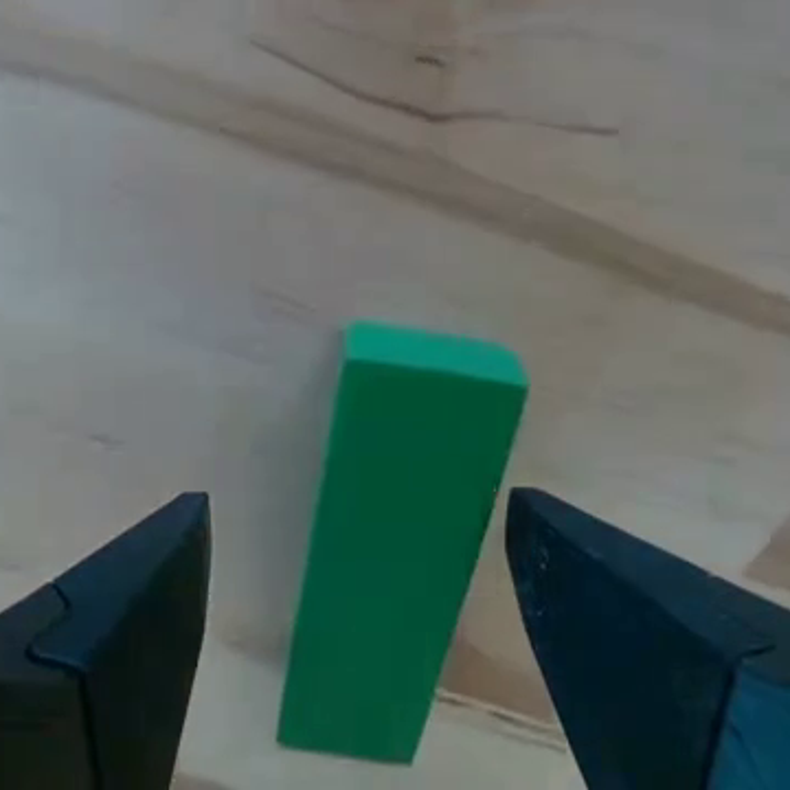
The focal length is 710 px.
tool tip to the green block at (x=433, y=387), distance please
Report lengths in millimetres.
26
